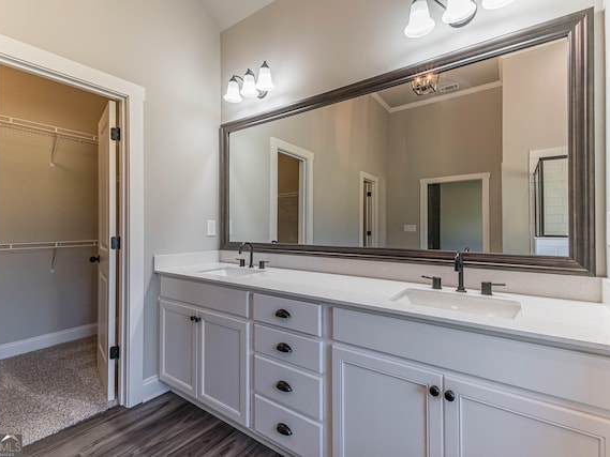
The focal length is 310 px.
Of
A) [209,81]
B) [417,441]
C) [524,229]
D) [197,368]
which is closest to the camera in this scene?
[417,441]

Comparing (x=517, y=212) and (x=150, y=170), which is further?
(x=150, y=170)

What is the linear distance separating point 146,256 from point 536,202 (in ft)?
7.23

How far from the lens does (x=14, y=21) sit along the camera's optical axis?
4.96 feet

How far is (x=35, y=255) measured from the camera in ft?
9.13

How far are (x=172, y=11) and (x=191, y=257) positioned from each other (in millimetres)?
1785

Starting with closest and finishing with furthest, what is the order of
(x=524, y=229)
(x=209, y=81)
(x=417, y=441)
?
(x=417, y=441) → (x=524, y=229) → (x=209, y=81)

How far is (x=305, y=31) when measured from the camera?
212 cm

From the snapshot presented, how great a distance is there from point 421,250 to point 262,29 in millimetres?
1980

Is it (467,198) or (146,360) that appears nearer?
(467,198)

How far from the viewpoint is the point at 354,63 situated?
1904mm

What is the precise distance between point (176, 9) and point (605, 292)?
2.95 metres

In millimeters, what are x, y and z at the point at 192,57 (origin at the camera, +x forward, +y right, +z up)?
(2357, -861, 1307)

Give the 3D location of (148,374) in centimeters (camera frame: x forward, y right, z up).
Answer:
(207, -105, -98)

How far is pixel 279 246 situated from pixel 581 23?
6.17ft

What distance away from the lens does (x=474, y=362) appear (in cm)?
102

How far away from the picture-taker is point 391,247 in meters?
1.78

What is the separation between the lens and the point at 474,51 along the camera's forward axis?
1500 millimetres

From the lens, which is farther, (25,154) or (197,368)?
(25,154)

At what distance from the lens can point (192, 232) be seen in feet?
7.71

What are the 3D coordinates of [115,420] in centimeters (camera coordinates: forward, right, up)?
(184, -114, -115)

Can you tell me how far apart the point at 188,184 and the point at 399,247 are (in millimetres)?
1571

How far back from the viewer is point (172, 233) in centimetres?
221
